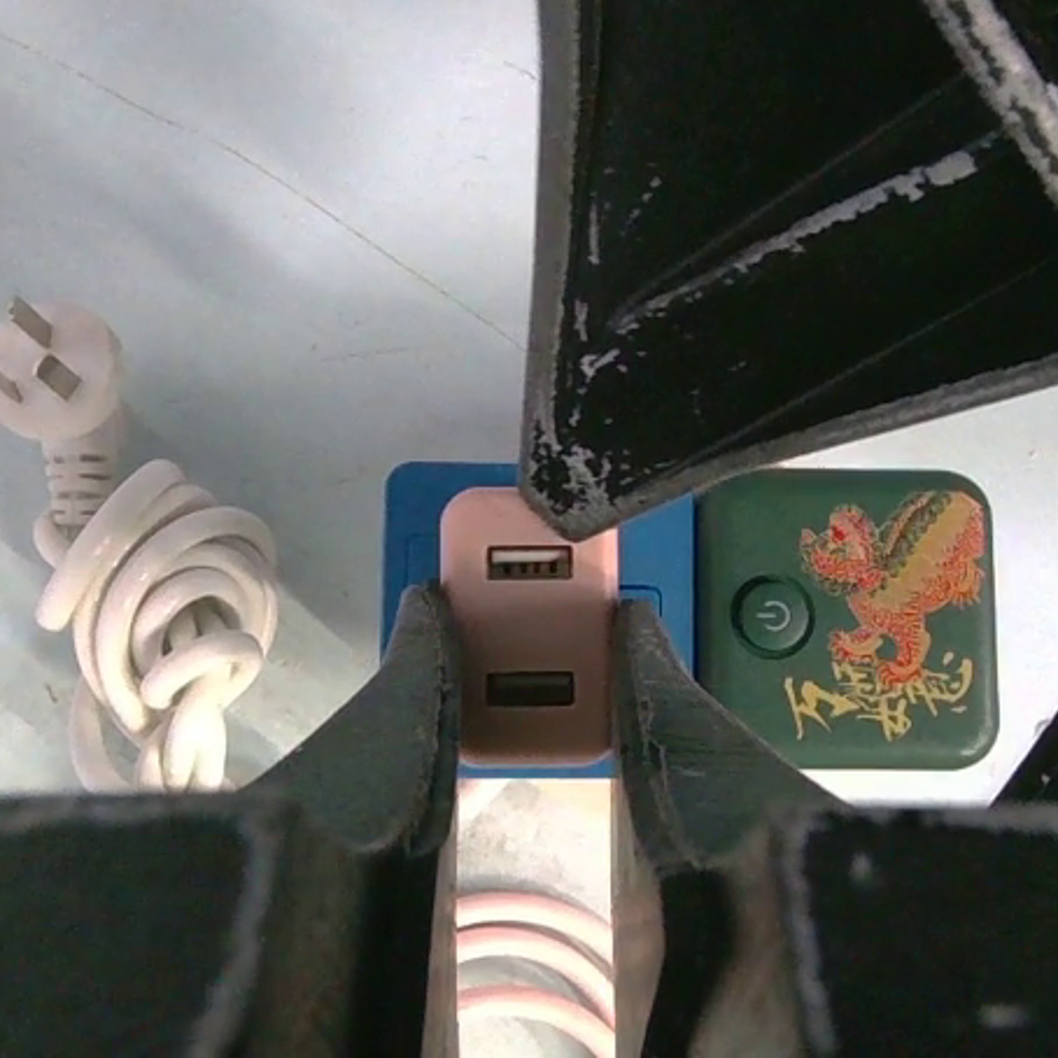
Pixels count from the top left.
1. Is the green cube socket at column 844, row 555's width bigger than 3.6 cm? Yes or no?
yes
2. Between the green cube socket at column 844, row 555 and the blue cube socket at column 658, row 539, how far is it in centimetres? Tell me briefly.
The distance is about 4 cm.
3. how far away is the blue cube socket at column 658, row 539 from the camera in this shot
In centimetres, please. Tell me briefly.
Around 19 cm.
